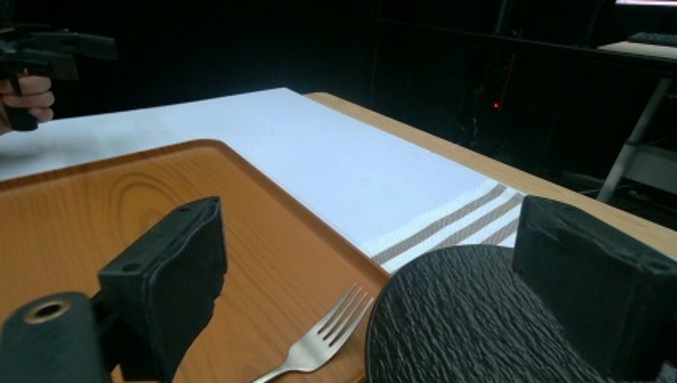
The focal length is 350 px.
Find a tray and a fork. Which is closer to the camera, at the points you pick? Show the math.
Tray: at (79, 211), depth ≈ 32.9 cm
Fork: at (320, 342), depth ≈ 22.0 cm
Compare the depths: 22.0 < 32.9
Answer: fork
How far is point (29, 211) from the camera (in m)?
0.324
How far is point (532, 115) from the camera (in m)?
1.671
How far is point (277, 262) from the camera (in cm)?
28.5
